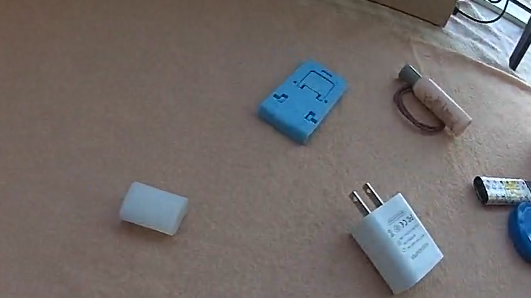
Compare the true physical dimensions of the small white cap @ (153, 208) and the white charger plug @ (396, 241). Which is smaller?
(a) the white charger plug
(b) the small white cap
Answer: (b)
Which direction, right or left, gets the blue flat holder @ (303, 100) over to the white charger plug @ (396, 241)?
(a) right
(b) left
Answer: (a)
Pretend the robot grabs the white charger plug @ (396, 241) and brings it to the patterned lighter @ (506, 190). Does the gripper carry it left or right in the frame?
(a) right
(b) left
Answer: (a)
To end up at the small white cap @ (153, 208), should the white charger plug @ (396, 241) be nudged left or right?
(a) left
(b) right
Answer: (a)
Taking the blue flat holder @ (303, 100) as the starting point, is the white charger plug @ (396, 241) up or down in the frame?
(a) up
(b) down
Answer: (b)
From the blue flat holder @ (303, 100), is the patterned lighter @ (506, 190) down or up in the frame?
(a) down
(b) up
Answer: (a)
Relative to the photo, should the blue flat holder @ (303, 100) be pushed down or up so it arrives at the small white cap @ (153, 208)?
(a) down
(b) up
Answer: (a)
